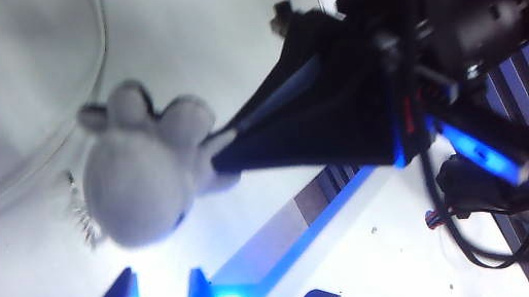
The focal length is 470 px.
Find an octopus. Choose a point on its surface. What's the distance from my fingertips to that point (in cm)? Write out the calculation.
Where the fingertips would meet: at (162, 276), depth ≈ 9.5 cm
Octopus: at (140, 176), depth ≈ 19.3 cm
Forward = object depth - fingertip depth = 19.3 - 9.5 = 9.8 cm
Right of the fingertips ≈ -1.9 cm
Down from the fingertips ≈ -0.2 cm
Straight-line distance = sqrt(forward^2 + right^2 + down^2) = sqrt(9.8^2 + (-1.9)^2 + (-0.2)^2) = 10.0 cm
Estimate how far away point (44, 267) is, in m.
0.283
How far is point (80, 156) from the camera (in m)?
0.310
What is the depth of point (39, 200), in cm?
29.0
